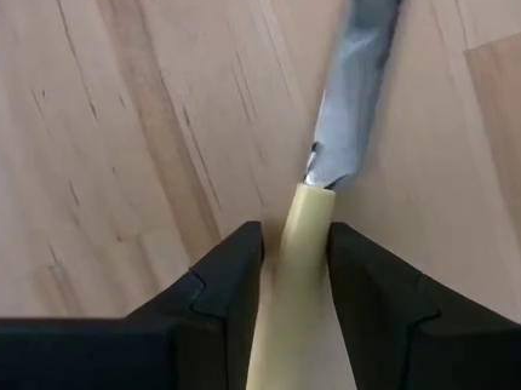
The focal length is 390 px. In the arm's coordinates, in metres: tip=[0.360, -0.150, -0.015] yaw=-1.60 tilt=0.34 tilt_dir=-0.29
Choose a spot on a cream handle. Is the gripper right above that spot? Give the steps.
Cream handle: at (286, 330)
Spot straight below the gripper: (297, 244)
Gap right in the image ≈ -0.004 m
Gap up in the image ≈ -0.020 m
Image right, in the arm's axes = (cos(yaw), sin(yaw)) = (cos(-1.60), sin(-1.60)) = (-0.029, -1.000)
Image up, in the arm's axes = (-sin(yaw), cos(yaw)) = (1.000, -0.029)
Move = gap right * image right + gap up * image up = -0.004 * (-0.029, -1.000) + (-0.020) * (1.000, -0.029) = (-0.020, 0.005) m
New position = tip + move = (0.360, -0.150) + (-0.020, 0.005) = (0.340, -0.145) m
Distance to move = sqrt((-0.020)^2 + 0.005^2) = 0.021 m
Lined up (within 0.02 m)? 0.021 >= 0.02, so no
